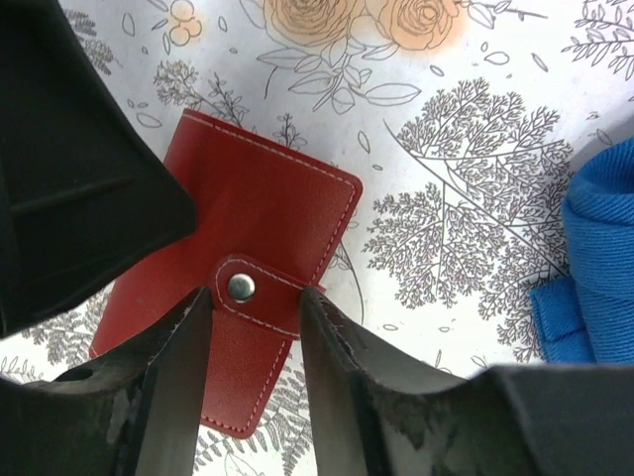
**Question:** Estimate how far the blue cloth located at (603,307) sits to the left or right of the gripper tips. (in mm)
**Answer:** 116 mm right, approximately.

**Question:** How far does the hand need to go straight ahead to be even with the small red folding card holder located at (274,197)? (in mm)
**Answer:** The small red folding card holder located at (274,197) is 25 mm ahead.

